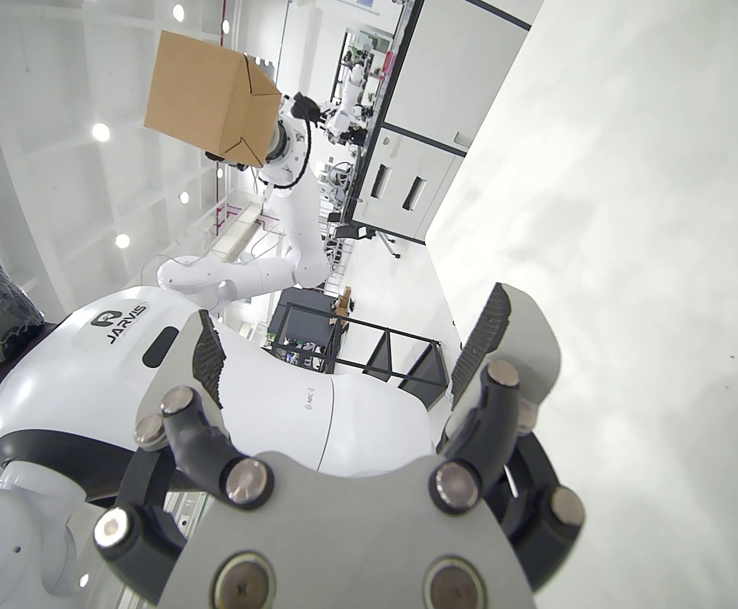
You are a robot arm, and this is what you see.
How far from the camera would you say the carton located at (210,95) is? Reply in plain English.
About 0.220 m.
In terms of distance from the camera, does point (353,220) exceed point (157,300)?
Yes.
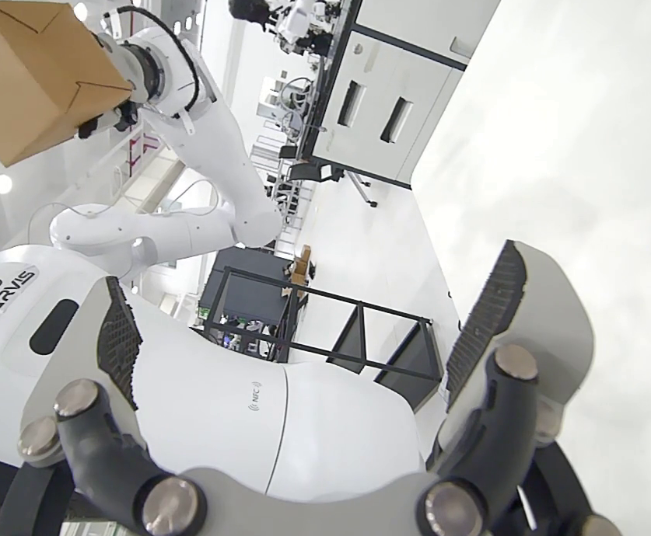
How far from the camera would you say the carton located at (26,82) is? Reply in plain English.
About 0.220 m.
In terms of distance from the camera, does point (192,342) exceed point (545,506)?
Yes.
